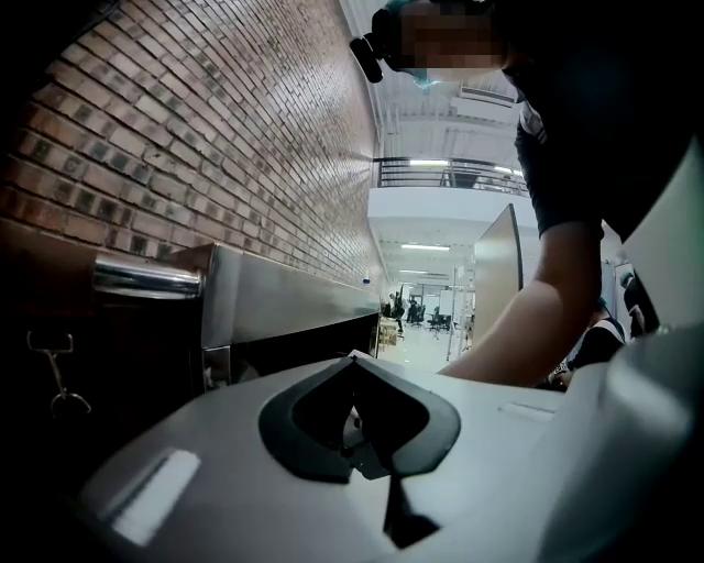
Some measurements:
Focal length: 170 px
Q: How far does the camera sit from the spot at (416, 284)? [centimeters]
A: The depth is 477.8 cm.
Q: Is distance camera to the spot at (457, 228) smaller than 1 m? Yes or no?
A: No.
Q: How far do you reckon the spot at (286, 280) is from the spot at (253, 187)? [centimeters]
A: Somewhere around 67.0 cm.
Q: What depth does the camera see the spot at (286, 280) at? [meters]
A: Looks like 0.175 m.
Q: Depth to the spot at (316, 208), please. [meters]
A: I'd estimate 1.131 m.
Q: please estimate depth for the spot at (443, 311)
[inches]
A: Depth: 166.1 in.
